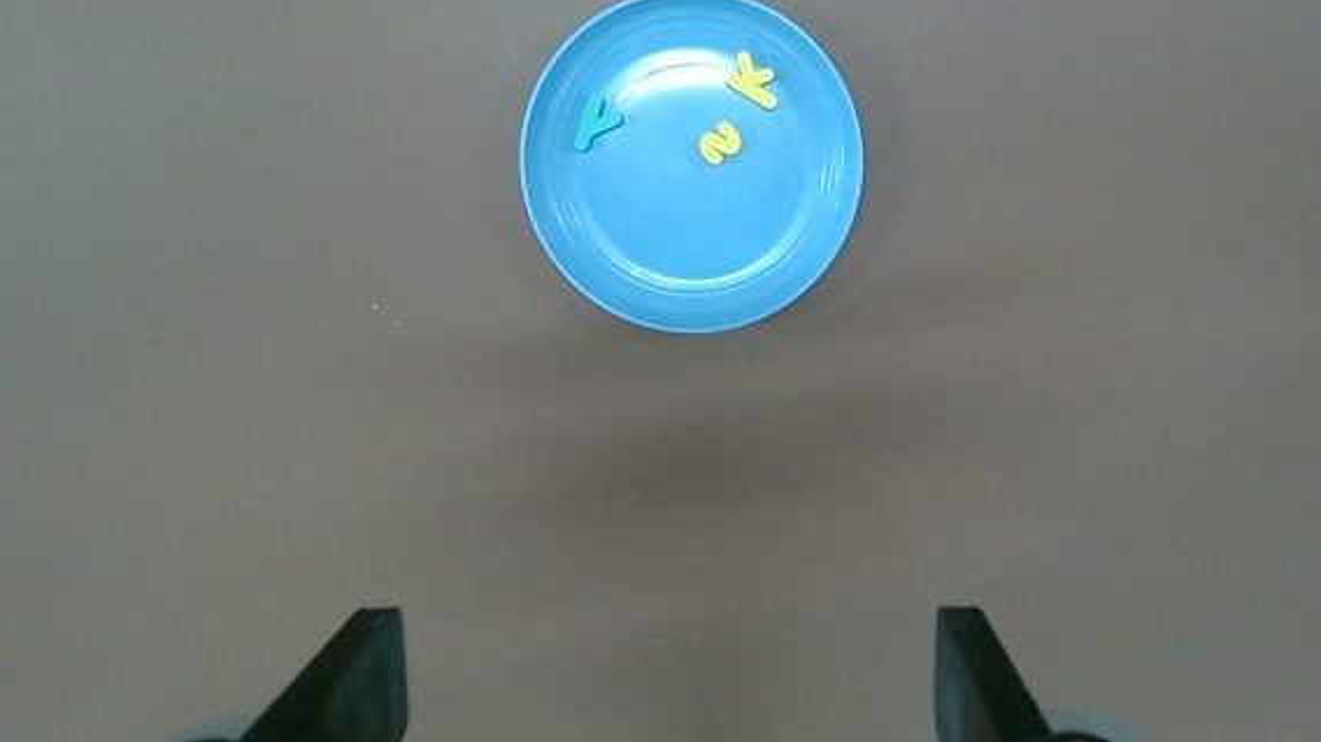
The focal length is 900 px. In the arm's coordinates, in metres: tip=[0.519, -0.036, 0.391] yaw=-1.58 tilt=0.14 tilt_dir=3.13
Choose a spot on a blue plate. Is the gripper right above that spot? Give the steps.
Blue plate: pixel (689, 131)
Going straight down, the gripper lands at: (712, 246)
Offset right in the picture ≈ -0.012 m
Offset up in the picture ≈ 0.069 m
Picture right, in the arm's axes = (cos(yaw), sin(yaw)) = (cos(-1.58), sin(-1.58)) = (-0.009, -1.000)
Picture up, in the arm's axes = (-sin(yaw), cos(yaw)) = (1.000, -0.009)
Move = offset right × picture right + offset up × picture up = -0.012 × (-0.009, -1.000) + 0.069 × (1.000, -0.009) = (0.069, 0.011) m
Goal = tip + move = (0.519, -0.036) + (0.069, 0.011) = (0.588, -0.025) m
Distance to move = √(0.069² + 0.011²) = 0.070 m
Lined up (within 0.02 m)? 0.070 ≥ 0.02, so no
